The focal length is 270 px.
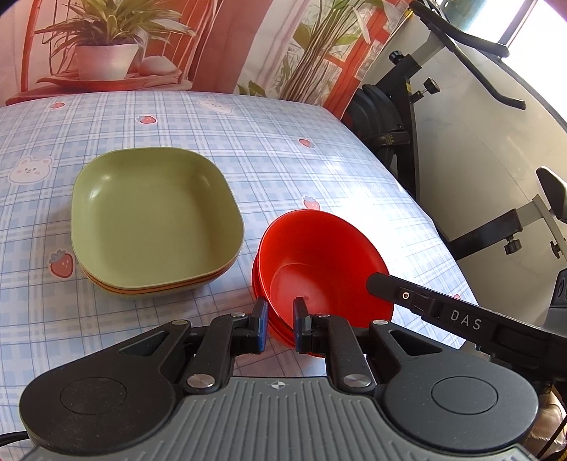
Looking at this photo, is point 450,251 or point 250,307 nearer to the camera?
point 250,307

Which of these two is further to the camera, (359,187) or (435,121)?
(435,121)

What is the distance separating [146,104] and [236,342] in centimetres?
41.7

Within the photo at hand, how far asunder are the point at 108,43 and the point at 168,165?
39.2cm

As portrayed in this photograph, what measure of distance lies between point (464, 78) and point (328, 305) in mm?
1079

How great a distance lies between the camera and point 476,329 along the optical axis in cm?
10.6

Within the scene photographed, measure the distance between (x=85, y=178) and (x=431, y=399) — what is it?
0.27m

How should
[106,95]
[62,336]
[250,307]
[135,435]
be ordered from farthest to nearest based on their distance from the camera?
1. [106,95]
2. [250,307]
3. [62,336]
4. [135,435]

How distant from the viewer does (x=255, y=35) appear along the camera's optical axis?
0.47 meters

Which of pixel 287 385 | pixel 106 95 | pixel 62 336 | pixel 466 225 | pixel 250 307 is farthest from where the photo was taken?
pixel 466 225

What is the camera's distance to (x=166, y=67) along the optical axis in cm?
45.6

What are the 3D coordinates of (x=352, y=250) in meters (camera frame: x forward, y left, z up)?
(0.217, -0.062, -0.009)

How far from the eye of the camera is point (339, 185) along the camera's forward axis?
401mm

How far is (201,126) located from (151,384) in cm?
38.2

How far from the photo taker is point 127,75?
41.4cm

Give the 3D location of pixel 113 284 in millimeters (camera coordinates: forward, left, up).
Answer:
(150, 110, -30)

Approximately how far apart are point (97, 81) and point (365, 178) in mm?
583

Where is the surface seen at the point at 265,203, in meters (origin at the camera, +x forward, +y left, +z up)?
(0.314, 0.015, 0.042)

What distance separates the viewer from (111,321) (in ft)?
0.56

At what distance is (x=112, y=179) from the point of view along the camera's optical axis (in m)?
0.22

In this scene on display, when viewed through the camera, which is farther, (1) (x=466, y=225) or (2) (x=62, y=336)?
(1) (x=466, y=225)

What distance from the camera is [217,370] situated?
6.3 cm

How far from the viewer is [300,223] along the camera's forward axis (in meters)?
0.20
